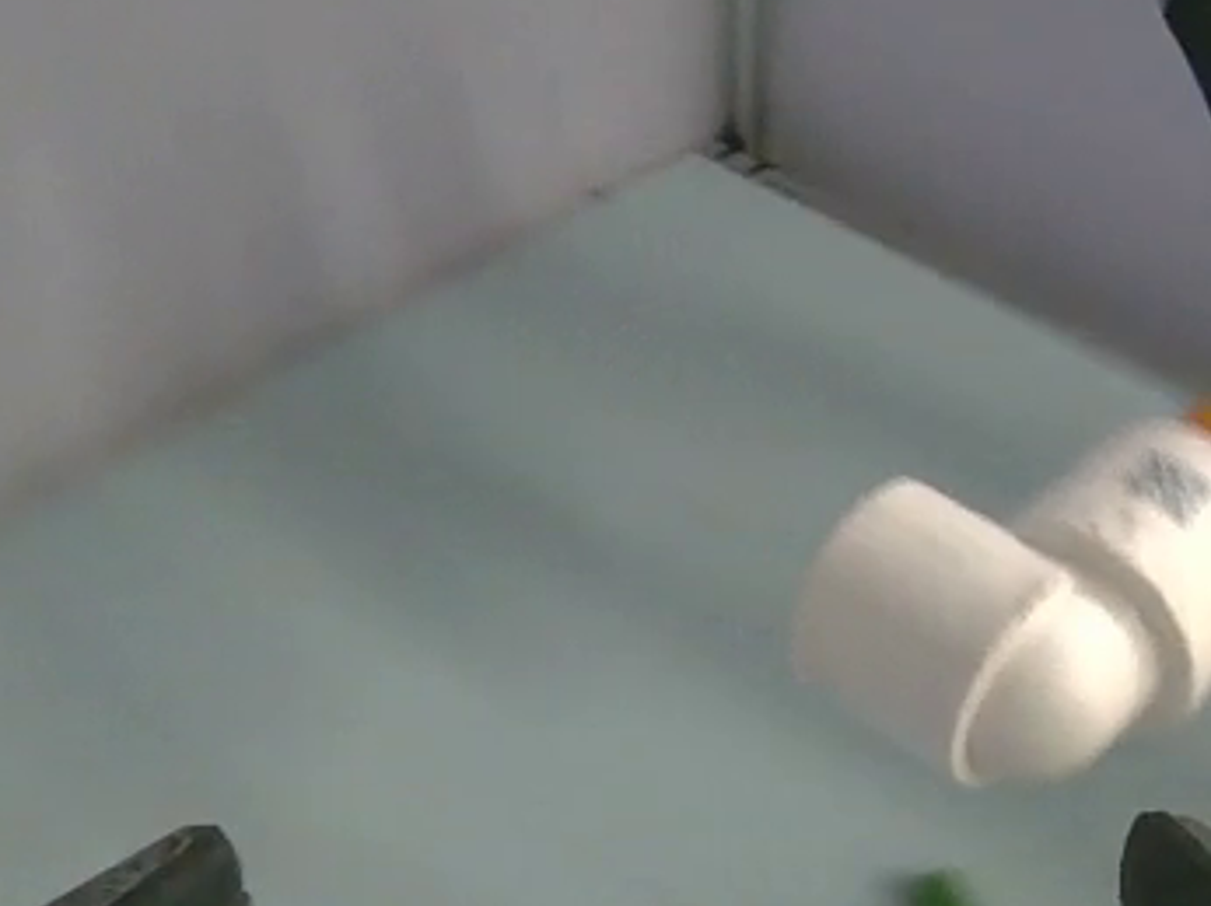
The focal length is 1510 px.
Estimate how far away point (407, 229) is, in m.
0.902
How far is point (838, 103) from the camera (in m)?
0.988
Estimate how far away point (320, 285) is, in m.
0.876
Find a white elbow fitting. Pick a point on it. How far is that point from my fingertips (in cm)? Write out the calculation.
Where the fingertips would meet: pixel (671, 855), depth ≈ 14.9 cm
White elbow fitting: pixel (999, 638), depth ≈ 19.2 cm
Ahead = object depth − fingertip depth = 19.2 − 14.9 = 4.3 cm
Right of the fingertips ≈ 4.1 cm
Down from the fingertips ≈ -2.2 cm
Straight-line distance = √(ahead² + right² + down²) = √(4.3² + 4.1² + (-2.2)²) = 6.3 cm
